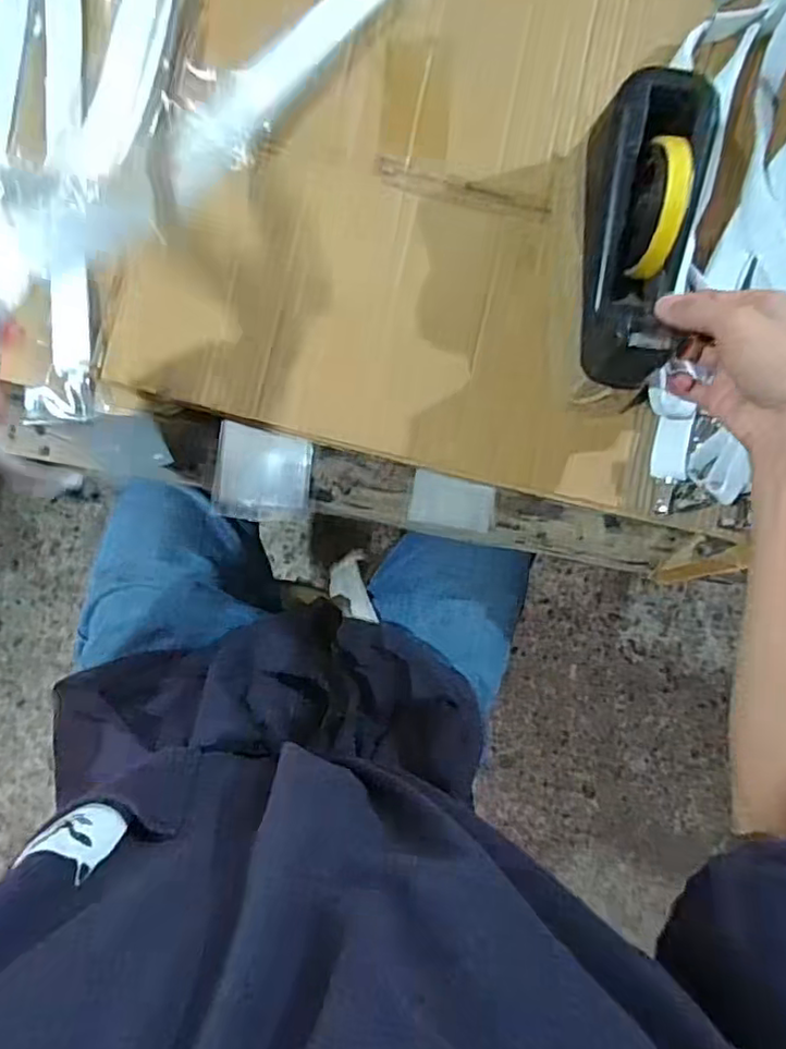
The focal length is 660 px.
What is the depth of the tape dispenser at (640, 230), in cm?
44.0
